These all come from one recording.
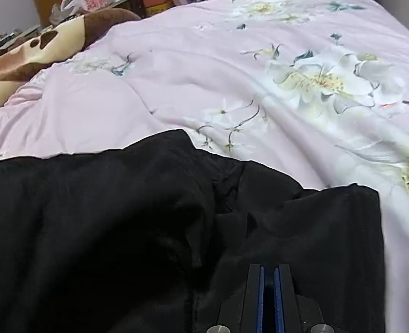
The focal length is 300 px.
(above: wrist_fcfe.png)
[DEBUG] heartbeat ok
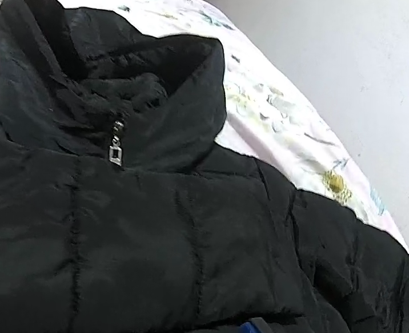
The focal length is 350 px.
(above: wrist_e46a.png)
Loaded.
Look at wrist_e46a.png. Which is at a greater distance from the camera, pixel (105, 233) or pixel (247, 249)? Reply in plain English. pixel (247, 249)
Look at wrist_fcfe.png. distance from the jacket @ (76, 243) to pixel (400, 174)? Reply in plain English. They're about 227mm apart.
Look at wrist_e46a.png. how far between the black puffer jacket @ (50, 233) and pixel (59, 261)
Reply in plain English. Around 20mm.
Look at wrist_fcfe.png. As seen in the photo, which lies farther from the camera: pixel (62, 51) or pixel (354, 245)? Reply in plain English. My answer is pixel (62, 51).
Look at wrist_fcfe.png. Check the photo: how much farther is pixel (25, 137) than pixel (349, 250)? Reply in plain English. My estimate is 378mm.
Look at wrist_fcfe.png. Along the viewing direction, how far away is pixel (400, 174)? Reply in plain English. Approximately 196mm.
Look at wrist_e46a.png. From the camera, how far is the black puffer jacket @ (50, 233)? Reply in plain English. Depth: 208mm.
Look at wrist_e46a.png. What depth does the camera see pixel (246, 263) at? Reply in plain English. Pixel (246, 263) sits about 296mm away.
